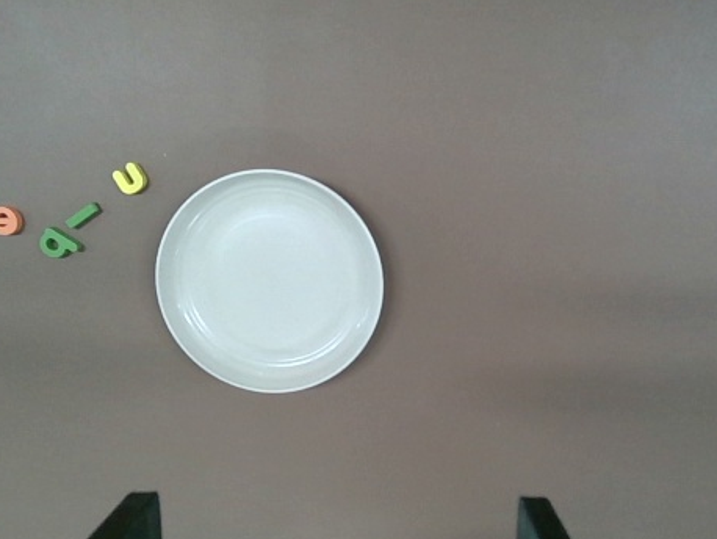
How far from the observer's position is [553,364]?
549mm

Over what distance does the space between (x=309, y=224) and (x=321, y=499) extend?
0.895 feet

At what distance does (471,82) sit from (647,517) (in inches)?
17.56

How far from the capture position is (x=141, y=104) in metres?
0.533

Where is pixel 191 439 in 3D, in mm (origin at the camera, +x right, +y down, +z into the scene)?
(-162, 166, 592)

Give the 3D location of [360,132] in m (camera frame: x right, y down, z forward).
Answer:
(0.002, -0.117, 0.523)

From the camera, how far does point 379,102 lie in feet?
1.697

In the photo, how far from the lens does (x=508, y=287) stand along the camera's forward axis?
53.9 cm

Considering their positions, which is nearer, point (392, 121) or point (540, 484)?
point (392, 121)

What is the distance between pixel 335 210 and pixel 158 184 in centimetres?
16.1

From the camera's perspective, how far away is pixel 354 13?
50.5cm

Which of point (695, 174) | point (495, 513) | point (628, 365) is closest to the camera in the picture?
point (695, 174)

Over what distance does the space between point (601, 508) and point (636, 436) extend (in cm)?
8.1

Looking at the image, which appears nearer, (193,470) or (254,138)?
(254,138)

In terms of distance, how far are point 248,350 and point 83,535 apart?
0.277 metres

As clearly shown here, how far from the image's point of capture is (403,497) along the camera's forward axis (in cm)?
58.7

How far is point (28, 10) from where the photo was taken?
1.724 feet

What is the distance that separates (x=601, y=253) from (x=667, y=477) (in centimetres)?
23.2

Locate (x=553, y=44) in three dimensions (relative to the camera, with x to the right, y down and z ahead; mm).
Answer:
(161, -185, 497)

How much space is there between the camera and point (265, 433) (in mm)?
585

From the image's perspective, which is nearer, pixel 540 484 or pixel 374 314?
pixel 374 314

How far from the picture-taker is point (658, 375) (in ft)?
1.781

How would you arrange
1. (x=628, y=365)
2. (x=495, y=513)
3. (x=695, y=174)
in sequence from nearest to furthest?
(x=695, y=174) < (x=628, y=365) < (x=495, y=513)
